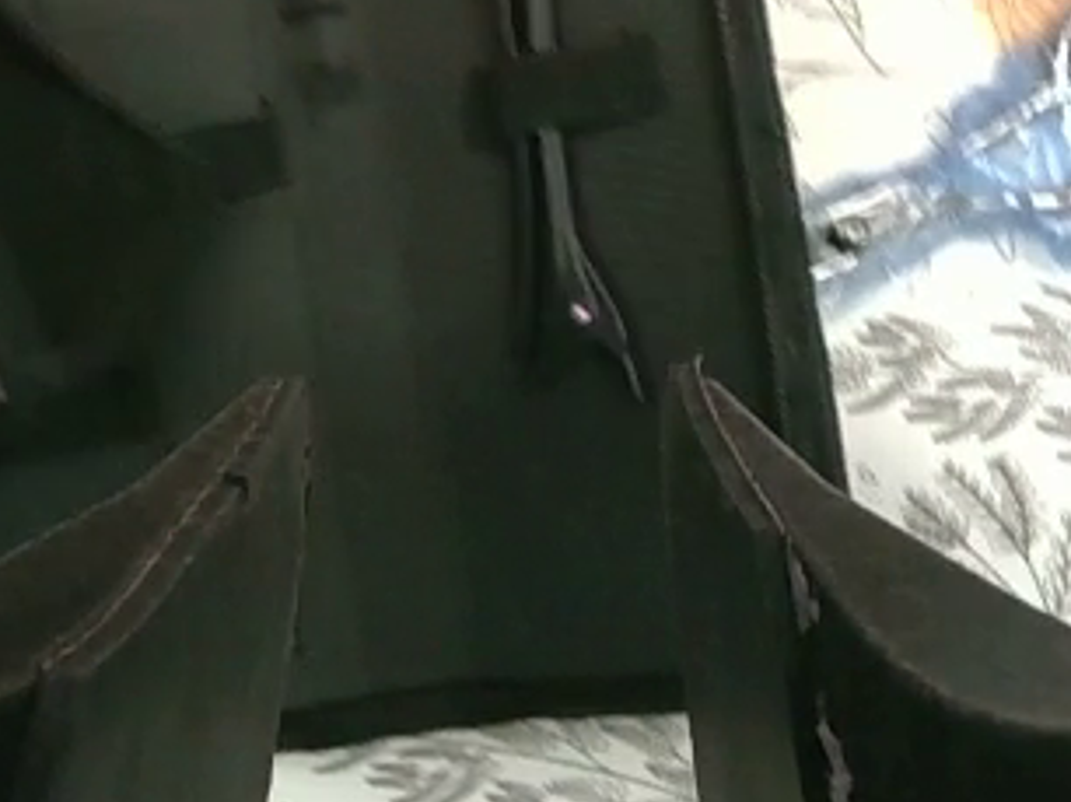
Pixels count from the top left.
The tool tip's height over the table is fifteen centimetres.
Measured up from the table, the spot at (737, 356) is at two centimetres.
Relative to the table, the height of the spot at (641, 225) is two centimetres.
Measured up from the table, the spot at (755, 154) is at three centimetres.
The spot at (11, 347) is twelve centimetres above the table.
